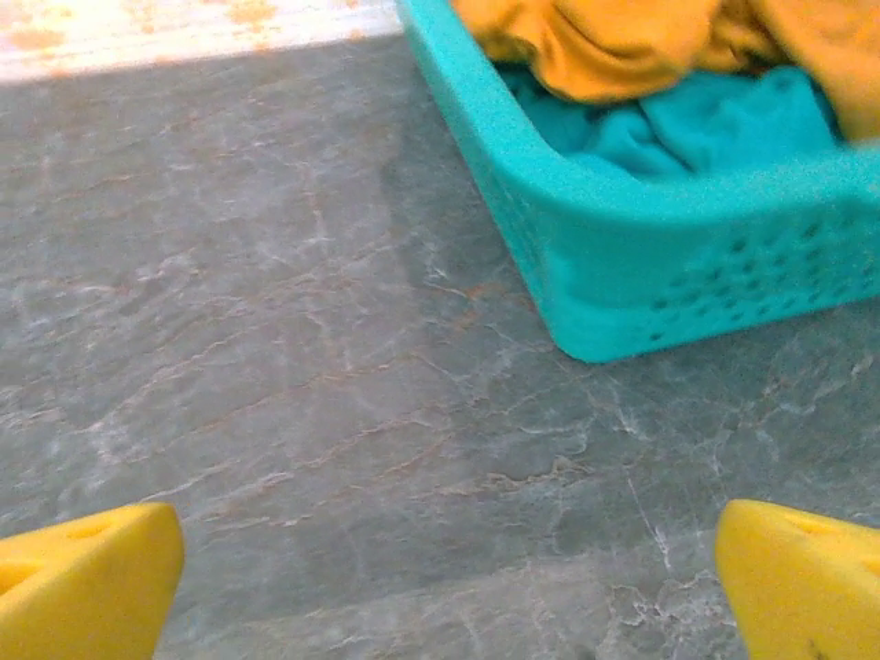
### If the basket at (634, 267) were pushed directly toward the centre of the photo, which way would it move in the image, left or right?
left

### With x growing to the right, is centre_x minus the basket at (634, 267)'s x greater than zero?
no

